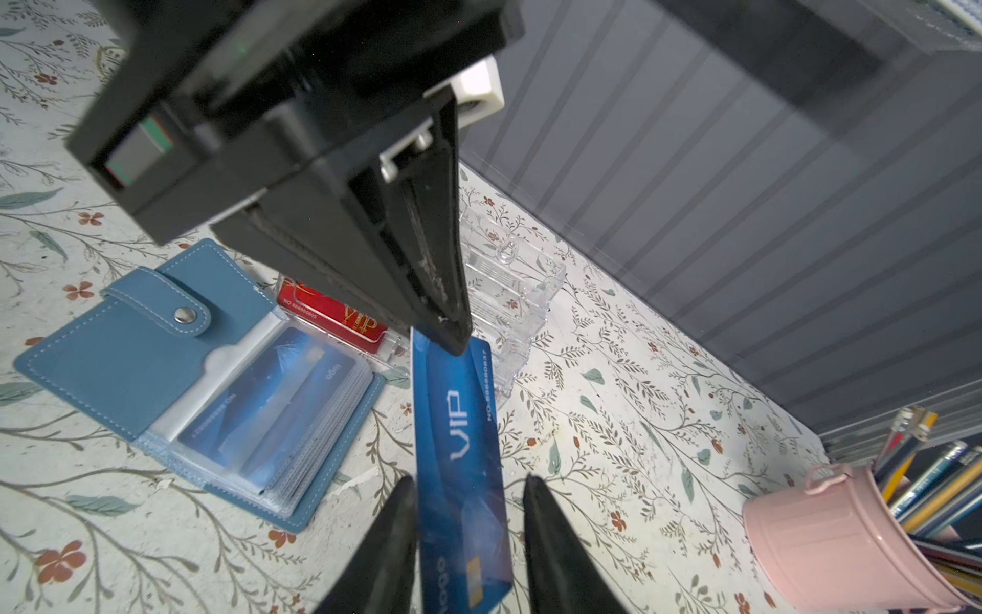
Seen in the photo, is the free credit card at (456, 435) positioned left or right of the sleeved credit card at (266, 393)? right
Does the gripper move toward the card holder at (133, 361) when it travels right? no
Seen from the camera, does the free credit card at (456, 435) appear closer or farther than the card holder at (133, 361)? closer
